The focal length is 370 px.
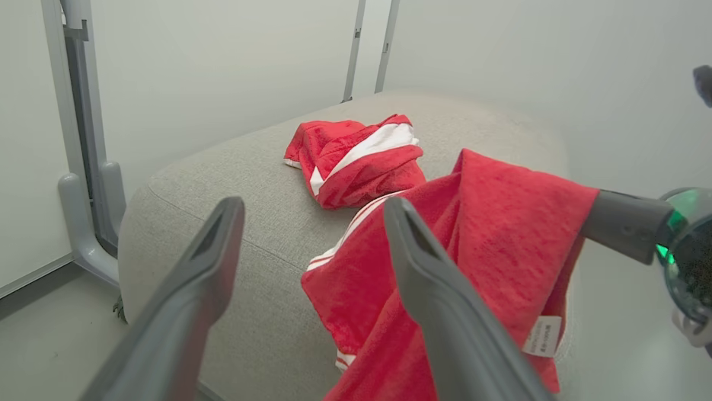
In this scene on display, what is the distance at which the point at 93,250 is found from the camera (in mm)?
689

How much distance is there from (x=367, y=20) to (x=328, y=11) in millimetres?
267

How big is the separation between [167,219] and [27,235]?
1.252 feet

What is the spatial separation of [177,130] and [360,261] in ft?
2.382

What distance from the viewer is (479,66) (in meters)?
1.264

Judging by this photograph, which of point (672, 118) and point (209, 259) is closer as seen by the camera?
point (209, 259)

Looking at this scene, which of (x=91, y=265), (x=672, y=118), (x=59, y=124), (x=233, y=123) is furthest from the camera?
(x=672, y=118)

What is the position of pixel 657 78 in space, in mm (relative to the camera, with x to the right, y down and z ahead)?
(843, -340, 1059)

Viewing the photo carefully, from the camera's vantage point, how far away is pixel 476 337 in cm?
6.4

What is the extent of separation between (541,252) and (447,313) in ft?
0.427

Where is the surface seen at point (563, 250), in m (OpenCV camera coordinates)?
(0.094, 0.023, 0.176)

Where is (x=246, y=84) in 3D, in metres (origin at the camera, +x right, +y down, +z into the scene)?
(-0.294, -0.312, 0.964)

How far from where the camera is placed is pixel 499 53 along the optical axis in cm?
121.7

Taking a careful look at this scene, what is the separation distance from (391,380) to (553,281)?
97 mm

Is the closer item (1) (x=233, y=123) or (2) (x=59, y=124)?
(2) (x=59, y=124)

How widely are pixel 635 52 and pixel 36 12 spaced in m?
1.385

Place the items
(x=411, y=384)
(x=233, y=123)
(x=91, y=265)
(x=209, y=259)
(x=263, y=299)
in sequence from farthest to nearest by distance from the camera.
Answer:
1. (x=233, y=123)
2. (x=91, y=265)
3. (x=263, y=299)
4. (x=411, y=384)
5. (x=209, y=259)

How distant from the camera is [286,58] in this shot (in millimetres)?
1081

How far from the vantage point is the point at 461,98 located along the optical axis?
43.94 inches

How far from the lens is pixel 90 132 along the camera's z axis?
0.631m

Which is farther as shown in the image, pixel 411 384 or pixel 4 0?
pixel 4 0

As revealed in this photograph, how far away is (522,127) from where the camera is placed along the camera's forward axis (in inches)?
34.79

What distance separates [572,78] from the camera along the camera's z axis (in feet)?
3.766
